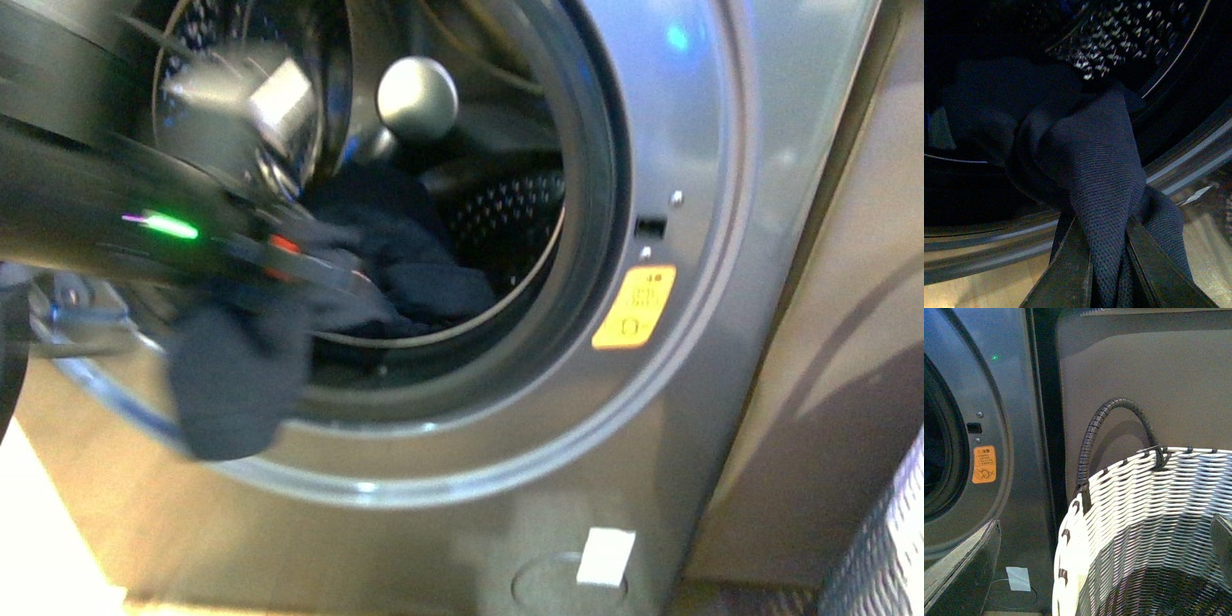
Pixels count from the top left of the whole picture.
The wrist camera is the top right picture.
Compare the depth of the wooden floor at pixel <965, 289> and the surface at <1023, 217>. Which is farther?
the wooden floor at pixel <965, 289>

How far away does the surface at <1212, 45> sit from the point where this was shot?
273 millimeters

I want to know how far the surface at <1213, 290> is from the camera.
553 millimeters

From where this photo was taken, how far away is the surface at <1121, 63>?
388 millimeters

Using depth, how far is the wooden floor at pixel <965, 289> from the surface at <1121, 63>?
497 millimeters

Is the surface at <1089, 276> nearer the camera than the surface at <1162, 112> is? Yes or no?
yes

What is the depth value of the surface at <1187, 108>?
312 millimeters

